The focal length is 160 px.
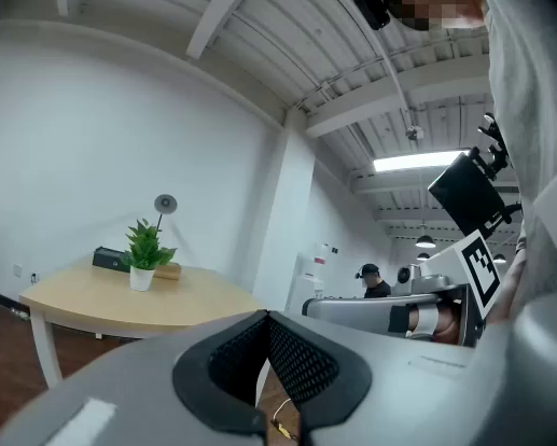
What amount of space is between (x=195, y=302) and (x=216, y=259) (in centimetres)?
87.0

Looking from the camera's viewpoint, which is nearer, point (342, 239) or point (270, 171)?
point (270, 171)

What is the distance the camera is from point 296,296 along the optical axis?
1.823m

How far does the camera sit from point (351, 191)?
3.147 meters

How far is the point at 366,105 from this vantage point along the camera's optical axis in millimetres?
1333

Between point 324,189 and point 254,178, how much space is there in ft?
4.296

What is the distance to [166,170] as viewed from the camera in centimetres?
113.4

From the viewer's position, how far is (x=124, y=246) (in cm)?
91.1

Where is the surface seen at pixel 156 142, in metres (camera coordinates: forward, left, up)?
(1.066, 0.980, 0.684)

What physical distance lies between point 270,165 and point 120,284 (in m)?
1.741

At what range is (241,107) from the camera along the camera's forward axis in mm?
1594

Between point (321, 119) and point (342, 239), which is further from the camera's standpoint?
point (342, 239)

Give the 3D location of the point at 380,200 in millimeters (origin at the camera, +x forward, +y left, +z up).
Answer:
(3904, -2654, 600)

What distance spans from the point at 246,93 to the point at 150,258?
1.850 meters

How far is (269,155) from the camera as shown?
1861mm

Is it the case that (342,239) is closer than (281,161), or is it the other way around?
(281,161)

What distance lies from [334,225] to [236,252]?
73.30 inches

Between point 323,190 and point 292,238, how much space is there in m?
1.203

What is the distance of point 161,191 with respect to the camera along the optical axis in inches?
43.70

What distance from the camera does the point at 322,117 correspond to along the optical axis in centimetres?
174.2

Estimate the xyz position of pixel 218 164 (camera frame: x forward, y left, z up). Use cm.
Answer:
(144.3, 56.2, 56.6)
